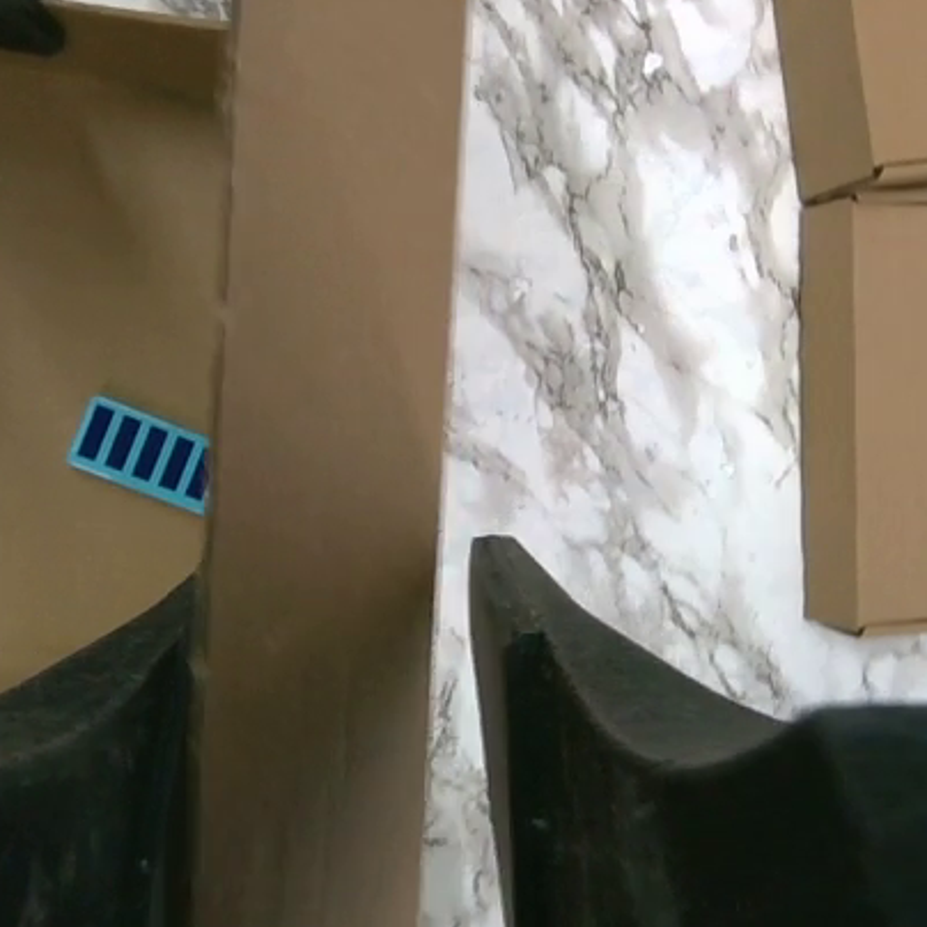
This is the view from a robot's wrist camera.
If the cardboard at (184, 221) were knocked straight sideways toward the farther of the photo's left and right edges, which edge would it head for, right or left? Right.
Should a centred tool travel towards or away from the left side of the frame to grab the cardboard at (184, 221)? Towards.
